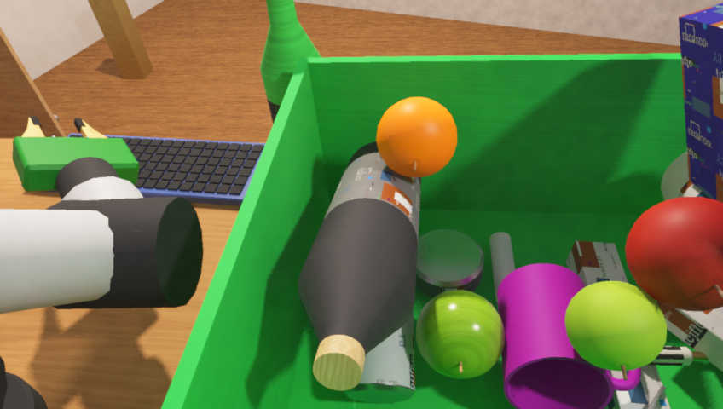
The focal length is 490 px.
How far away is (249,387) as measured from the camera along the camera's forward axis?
0.369 m

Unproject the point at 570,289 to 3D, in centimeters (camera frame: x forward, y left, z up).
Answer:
(44.7, -19.0, -7.7)

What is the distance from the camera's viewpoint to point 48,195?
74.0 centimetres

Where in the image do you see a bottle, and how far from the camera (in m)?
(361, 267), 0.336 m

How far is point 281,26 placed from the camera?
21.52 inches

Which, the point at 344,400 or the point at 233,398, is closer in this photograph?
the point at 233,398

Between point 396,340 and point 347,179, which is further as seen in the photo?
point 347,179

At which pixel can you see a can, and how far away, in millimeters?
[448, 262], 550 millimeters

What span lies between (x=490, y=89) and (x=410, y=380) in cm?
30.7

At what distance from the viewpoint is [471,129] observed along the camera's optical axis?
563 millimetres

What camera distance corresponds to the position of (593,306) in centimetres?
35.4

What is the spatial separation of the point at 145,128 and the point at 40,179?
1886mm

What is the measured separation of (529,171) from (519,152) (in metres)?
0.034

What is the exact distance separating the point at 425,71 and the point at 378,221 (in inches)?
8.32

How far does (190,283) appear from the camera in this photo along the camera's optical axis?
47.1 centimetres

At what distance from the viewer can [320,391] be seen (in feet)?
1.608

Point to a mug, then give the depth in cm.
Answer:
(546, 337), 40.1 cm

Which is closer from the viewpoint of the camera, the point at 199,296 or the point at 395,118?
the point at 395,118

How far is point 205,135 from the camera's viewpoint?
7.090ft

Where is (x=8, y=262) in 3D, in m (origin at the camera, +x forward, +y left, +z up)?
(0.338, 0.243, -0.040)
